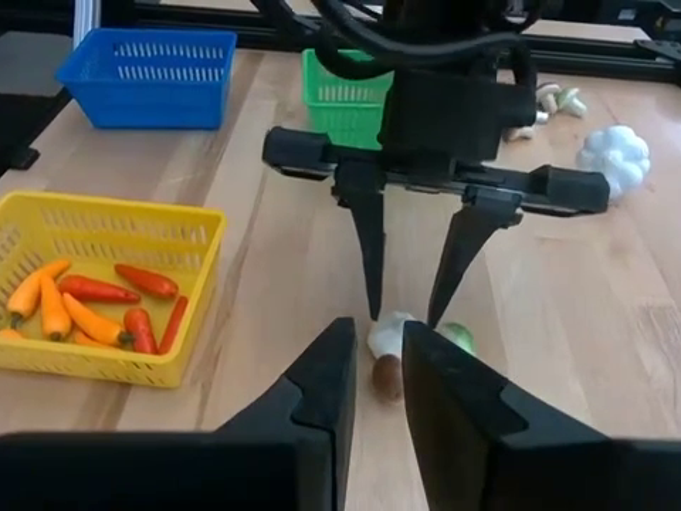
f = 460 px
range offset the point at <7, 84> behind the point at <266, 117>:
1635 millimeters
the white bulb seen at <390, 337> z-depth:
283 millimeters
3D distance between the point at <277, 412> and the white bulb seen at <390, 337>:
226 millimeters
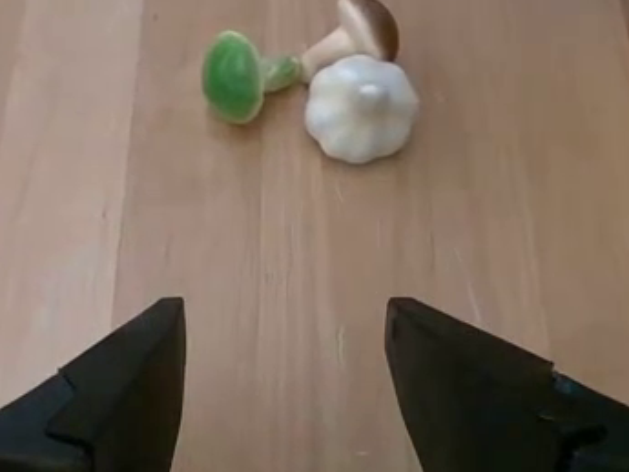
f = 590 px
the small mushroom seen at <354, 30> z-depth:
203 millimeters
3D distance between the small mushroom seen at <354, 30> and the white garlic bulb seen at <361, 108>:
32 millimeters
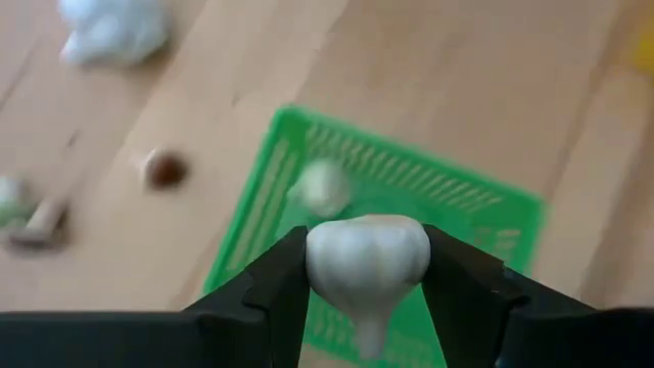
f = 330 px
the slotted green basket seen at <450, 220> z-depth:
226 millimeters
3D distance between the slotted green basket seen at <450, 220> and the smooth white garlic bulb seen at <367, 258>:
158 millimeters
